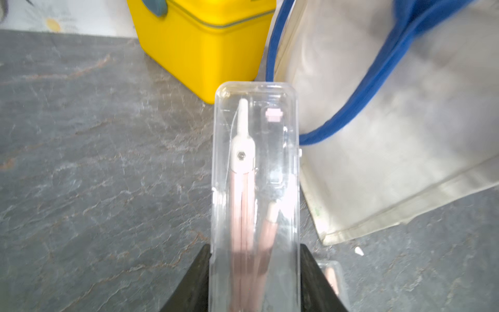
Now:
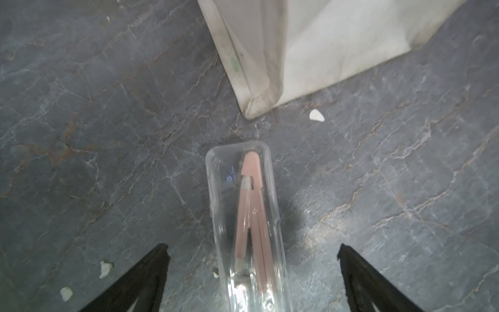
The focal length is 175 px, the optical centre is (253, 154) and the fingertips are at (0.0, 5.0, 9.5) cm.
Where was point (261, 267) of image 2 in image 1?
out of view
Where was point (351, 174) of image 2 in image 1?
[384, 297]
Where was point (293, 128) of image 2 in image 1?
[347, 256]
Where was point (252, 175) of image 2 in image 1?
[332, 284]
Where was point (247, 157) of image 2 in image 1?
[328, 270]
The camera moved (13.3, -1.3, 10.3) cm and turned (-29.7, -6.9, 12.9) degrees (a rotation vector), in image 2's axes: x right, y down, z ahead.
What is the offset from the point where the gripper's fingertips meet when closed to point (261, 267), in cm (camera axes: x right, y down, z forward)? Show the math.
In image 1: out of view, so can't triangulate
Depth ≈ 12.4 cm
Right of the camera ≈ 0.6 cm
Down from the camera ≈ 7.5 cm
Offset = (right, down, depth) - fingertips = (0.6, 7.5, 12.4) - (0.0, 5.0, 9.5) = (0.6, 2.5, 2.9) cm
Between the fingers? no
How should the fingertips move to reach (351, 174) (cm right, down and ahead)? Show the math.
In image 1: (384, 297)
Lens distortion: small
Corrected for the turn = (384, 297) rotated by (29.7, 6.9, -12.9) degrees = (406, 162)
Disparity in x = 406 - 351 = 55 px
Pixels from centre = 406 - 253 = 153 px
Depth = (focal length * move right - pixels from centre * move ahead) / disparity = (175 * 13.3 - 153 * 10.3) / 55 = (2327.5 - 1575.9) / 55 = 751.6 / 55 = 13.7 cm
Right of the camera = (x - centre x) * depth / focal length = (351 - 253) * 13.7 / 175 = 7.7 cm
Down from the camera = (y - centre y) * depth / focal length = (174 - 154) * 13.7 / 175 = 1.6 cm
Offset = (right, down, depth) - fingertips = (7.7, 1.6, 13.7) - (0.0, 5.0, 9.5) = (7.7, -3.4, 4.2) cm
Between the fingers? no
